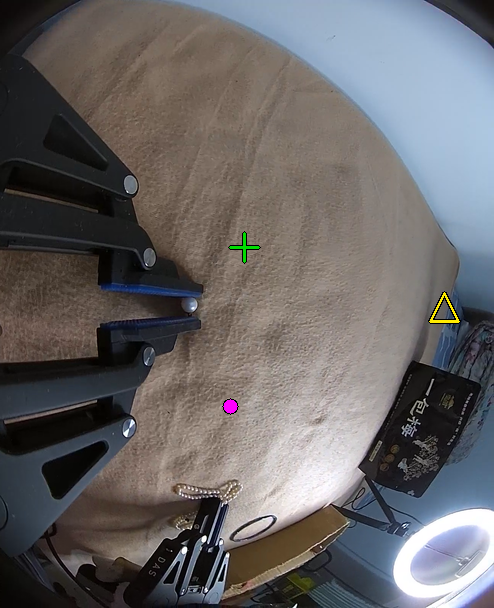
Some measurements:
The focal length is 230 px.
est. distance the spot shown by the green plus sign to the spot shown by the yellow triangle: 0.51 m
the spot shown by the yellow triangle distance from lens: 0.40 m
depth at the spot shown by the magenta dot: 0.15 m
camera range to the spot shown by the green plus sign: 0.13 m
